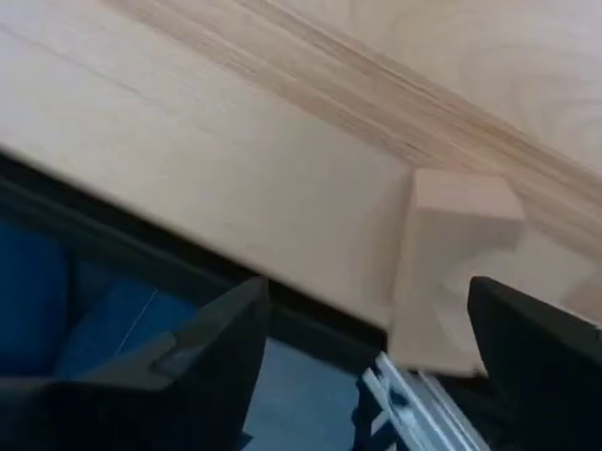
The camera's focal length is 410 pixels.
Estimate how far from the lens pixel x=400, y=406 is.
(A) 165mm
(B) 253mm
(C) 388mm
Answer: A
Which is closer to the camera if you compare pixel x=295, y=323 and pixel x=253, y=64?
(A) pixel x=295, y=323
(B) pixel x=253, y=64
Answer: B
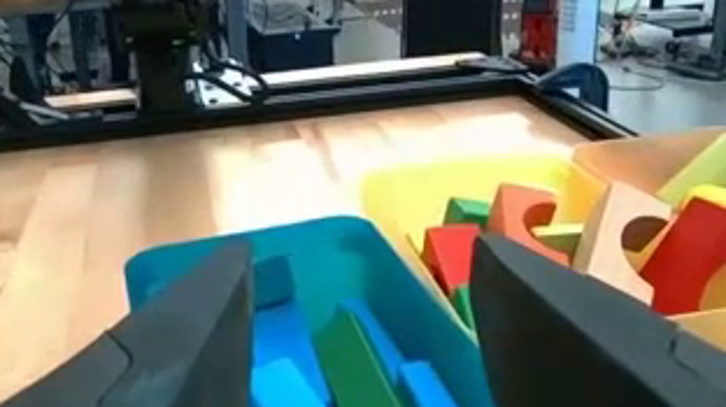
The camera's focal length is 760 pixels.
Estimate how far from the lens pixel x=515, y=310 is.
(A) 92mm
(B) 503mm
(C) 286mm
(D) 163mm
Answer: A
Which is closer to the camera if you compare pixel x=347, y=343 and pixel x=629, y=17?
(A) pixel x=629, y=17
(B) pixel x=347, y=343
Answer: B
